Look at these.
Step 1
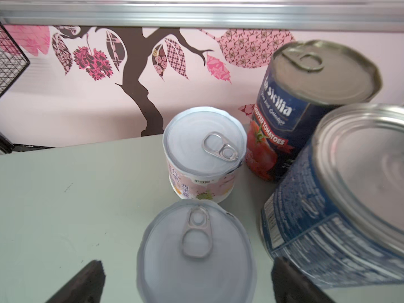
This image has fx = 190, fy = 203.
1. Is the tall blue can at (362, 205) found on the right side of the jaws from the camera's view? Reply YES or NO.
YES
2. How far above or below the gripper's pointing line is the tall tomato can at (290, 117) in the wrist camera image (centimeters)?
up: 5.1cm
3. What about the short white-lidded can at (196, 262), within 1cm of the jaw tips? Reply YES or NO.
NO
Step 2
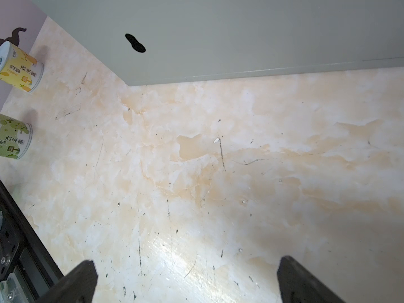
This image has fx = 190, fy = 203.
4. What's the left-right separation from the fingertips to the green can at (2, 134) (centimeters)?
left: 33.0cm
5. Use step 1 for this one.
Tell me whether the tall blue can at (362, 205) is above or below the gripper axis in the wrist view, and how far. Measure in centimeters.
up: 3.3cm
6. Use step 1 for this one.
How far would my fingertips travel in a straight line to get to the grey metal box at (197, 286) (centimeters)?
2.8cm
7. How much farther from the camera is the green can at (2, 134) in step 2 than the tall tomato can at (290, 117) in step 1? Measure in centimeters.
20.1cm
